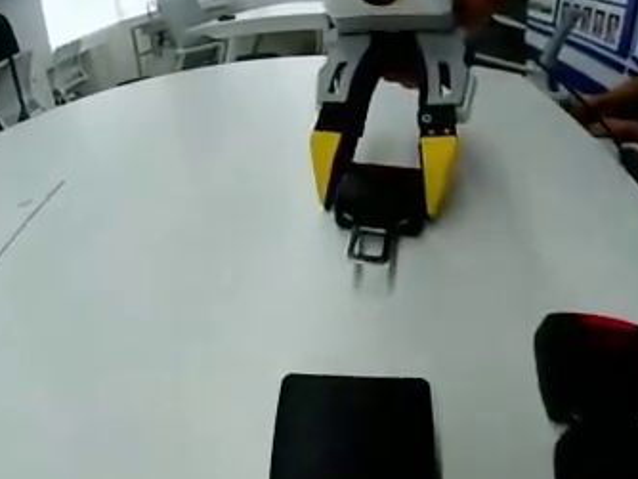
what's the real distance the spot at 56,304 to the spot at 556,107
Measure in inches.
23.1 inches.
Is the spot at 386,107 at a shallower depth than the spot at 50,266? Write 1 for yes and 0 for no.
0
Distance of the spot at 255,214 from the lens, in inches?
10.2 inches.
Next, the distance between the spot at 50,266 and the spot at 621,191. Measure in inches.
18.2 inches.
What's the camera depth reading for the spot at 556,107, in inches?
18.5 inches.
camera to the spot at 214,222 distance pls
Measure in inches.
10.1 inches.
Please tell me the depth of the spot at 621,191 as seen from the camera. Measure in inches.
11.4 inches.
